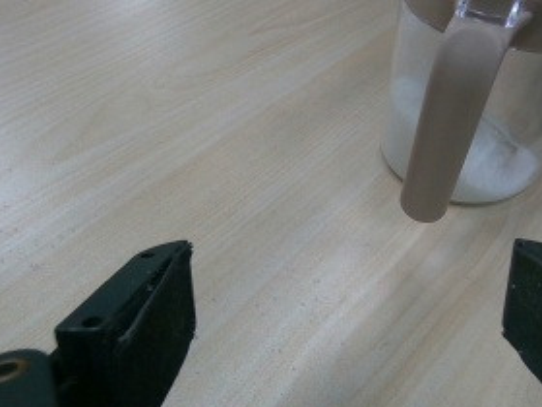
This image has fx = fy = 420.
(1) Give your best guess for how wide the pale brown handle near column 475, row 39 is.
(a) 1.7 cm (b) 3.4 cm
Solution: a
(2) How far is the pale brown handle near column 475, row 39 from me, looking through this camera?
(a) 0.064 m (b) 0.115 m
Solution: b
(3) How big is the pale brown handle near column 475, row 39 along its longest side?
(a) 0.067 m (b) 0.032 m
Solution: a
